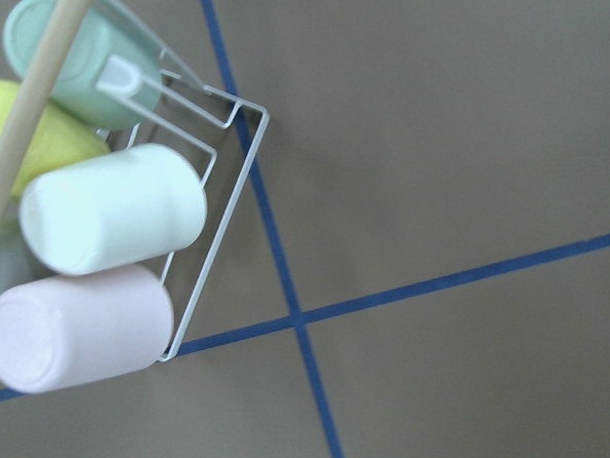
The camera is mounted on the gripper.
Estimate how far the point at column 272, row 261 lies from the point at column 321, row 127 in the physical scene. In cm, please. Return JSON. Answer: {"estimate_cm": 11.8}
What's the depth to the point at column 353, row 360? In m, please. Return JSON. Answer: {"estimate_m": 0.379}
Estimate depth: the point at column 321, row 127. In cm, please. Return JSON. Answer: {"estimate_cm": 39.7}
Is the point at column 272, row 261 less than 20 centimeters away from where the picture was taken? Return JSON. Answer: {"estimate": false}
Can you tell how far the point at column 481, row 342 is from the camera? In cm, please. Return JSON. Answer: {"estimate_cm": 36.6}
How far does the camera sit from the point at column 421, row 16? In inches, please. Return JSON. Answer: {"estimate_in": 15.4}
